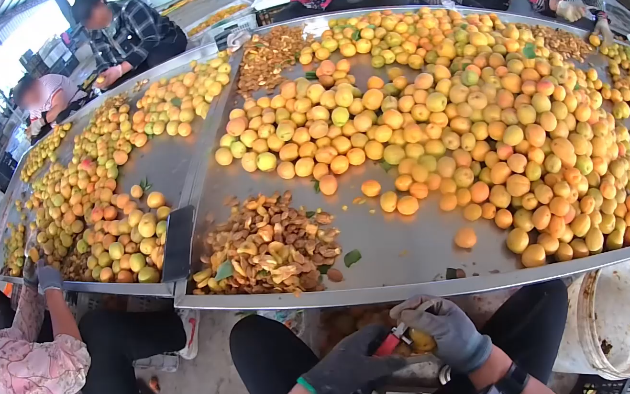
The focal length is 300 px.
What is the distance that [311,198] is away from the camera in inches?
24.98

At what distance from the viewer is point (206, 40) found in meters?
1.509

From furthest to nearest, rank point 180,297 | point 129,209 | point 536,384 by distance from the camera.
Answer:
point 129,209
point 180,297
point 536,384

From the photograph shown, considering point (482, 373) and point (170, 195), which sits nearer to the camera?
point (482, 373)

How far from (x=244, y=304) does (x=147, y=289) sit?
0.249 metres

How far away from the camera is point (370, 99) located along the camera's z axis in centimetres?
65.0

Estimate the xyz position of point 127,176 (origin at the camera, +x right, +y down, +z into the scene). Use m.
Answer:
(-0.604, -0.081, 0.806)

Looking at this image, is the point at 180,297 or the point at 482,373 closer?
the point at 482,373

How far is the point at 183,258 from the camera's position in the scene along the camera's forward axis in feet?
1.780

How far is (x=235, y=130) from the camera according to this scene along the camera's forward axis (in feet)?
2.334

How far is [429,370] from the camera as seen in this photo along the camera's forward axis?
2.301ft

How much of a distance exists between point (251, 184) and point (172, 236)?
8.74 inches

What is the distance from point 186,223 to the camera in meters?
0.580

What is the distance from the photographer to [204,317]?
0.935 m

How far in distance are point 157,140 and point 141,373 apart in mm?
834

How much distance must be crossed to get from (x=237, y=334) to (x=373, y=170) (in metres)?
0.442

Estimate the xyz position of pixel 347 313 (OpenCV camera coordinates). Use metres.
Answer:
(0.074, 0.273, 0.651)

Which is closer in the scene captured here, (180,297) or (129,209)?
(180,297)

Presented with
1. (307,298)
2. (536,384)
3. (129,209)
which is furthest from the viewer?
(129,209)

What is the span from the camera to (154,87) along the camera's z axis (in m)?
0.934

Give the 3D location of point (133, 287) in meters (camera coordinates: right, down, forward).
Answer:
(-0.411, 0.187, 0.545)

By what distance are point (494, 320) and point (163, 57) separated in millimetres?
1636

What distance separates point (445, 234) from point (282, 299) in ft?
1.077
